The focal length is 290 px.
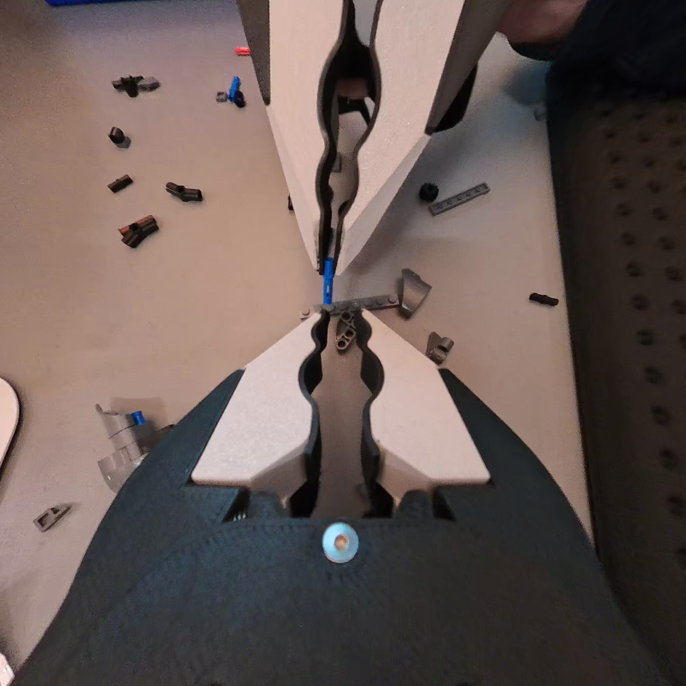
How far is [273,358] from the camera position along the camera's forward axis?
0.326 ft

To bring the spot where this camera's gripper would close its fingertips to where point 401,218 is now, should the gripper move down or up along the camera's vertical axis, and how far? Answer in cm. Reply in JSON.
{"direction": "up", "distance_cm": 7.4}

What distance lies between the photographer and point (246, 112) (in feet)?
0.761

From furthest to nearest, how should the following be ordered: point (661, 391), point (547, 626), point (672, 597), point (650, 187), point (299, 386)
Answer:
point (650, 187) → point (661, 391) → point (672, 597) → point (299, 386) → point (547, 626)

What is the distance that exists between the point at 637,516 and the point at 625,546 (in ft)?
0.053

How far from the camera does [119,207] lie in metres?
0.207

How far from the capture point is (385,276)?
0.641ft

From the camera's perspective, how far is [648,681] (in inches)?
1.53

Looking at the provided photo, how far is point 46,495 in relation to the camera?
6.19 inches

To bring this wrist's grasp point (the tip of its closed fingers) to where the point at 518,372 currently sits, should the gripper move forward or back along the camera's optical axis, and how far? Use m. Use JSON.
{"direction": "forward", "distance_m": 0.027}

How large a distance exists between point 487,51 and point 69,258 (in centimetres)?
37.5

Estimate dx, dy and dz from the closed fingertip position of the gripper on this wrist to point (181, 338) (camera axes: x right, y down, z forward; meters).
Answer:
(-0.102, 0.012, 0.030)

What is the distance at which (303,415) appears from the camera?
78mm

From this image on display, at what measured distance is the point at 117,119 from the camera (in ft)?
0.749

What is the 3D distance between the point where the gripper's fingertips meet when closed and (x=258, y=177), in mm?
141

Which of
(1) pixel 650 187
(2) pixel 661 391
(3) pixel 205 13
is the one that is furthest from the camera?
(3) pixel 205 13

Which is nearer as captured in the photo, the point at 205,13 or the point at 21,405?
the point at 21,405

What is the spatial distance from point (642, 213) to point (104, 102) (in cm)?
40.5

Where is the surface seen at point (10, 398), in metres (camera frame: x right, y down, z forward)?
(-0.194, 0.032, 0.168)

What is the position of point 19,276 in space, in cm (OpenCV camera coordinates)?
(-21.6, -4.4, 19.1)

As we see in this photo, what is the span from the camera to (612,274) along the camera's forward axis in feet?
0.576

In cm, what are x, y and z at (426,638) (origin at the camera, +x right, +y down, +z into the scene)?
(1.1, 4.1, 4.0)

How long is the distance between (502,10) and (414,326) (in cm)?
13.4

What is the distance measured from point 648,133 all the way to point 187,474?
1.109 feet

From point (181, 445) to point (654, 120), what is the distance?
1.147 ft

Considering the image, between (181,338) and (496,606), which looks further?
(181,338)

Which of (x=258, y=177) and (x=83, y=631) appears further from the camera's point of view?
(x=258, y=177)
